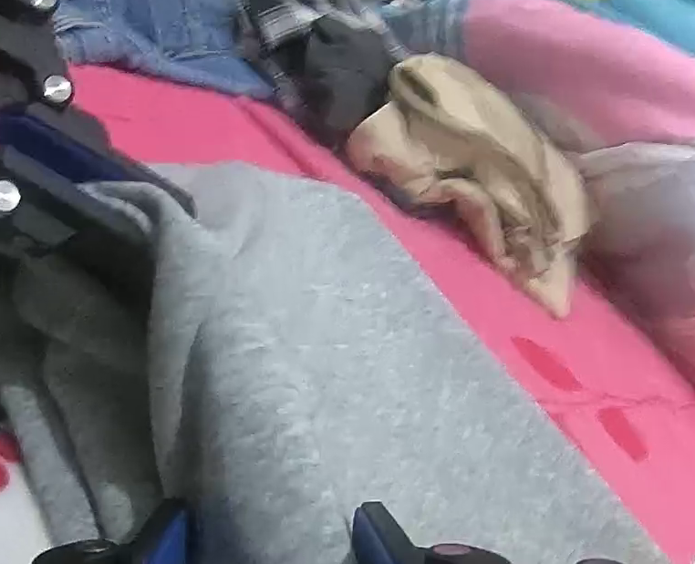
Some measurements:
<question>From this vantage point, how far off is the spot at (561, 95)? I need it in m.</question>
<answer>Around 0.652 m.</answer>
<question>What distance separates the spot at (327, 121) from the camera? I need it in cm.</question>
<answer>Looks like 48.0 cm.</answer>
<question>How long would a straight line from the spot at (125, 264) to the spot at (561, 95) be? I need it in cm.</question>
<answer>59.2 cm or so.</answer>
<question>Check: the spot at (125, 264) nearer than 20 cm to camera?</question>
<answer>yes</answer>
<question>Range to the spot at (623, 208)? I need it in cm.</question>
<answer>Roughly 59.8 cm.</answer>
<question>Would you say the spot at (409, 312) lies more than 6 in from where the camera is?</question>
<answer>yes</answer>
